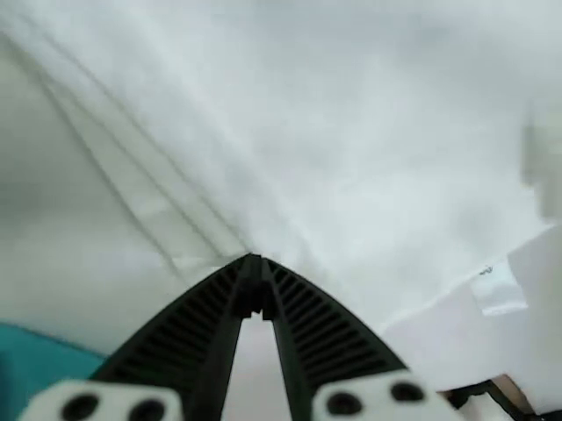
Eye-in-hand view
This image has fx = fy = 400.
The distance from the camera to the point at (253, 260) is 5 inches.
Of the point at (214, 132) and the point at (158, 374), the one farther from the camera is the point at (214, 132).
Of the point at (459, 50) and the point at (508, 196), the lower depth value goes to the point at (459, 50).
